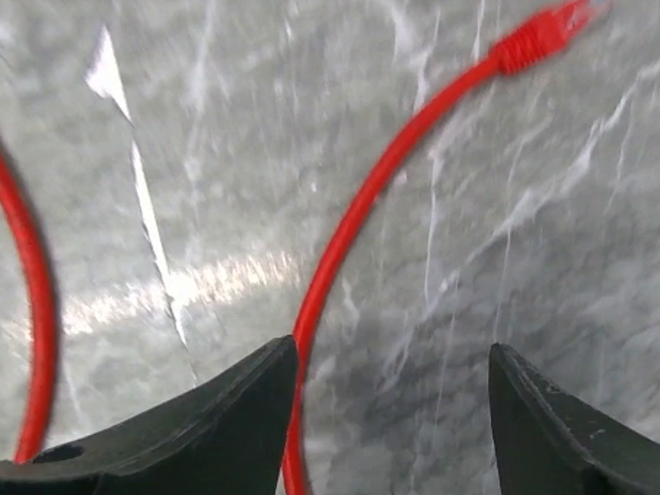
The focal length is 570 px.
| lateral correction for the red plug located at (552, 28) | Right by 4.9 cm. |
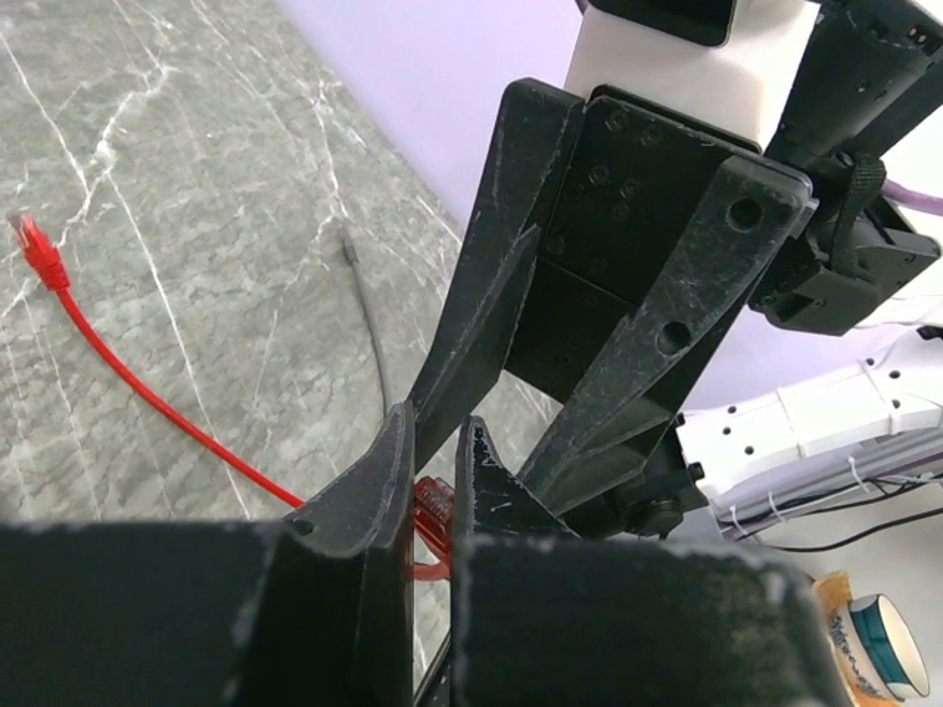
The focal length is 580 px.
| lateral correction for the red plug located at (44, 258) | Left by 25.9 cm. |
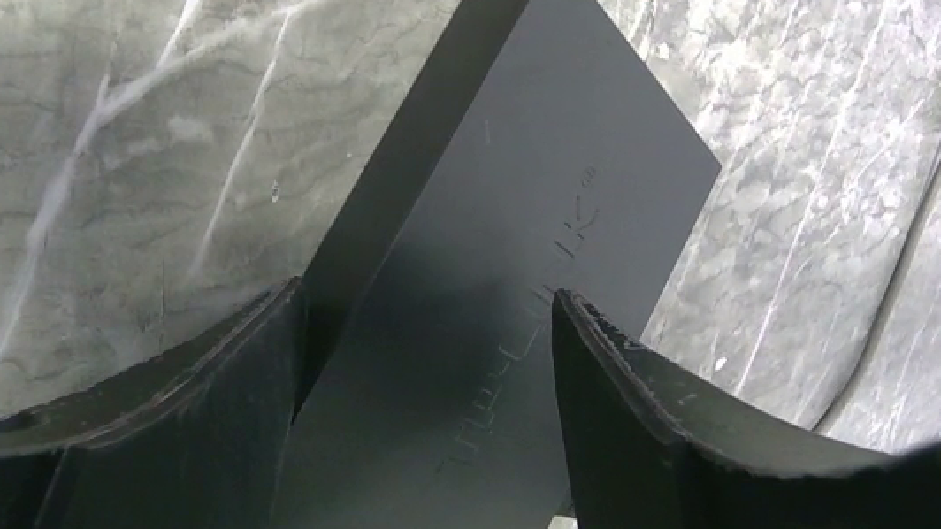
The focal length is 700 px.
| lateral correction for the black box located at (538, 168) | Right by 2.5 cm. |
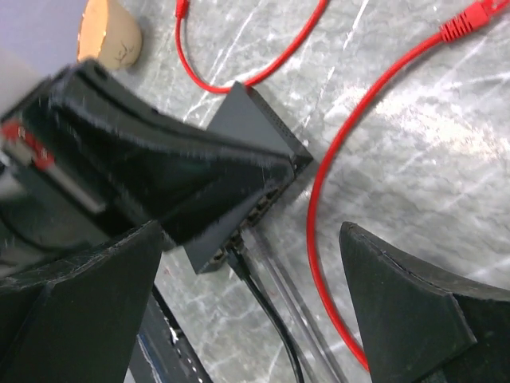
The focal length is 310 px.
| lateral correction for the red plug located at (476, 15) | Right by 12.4 cm. |
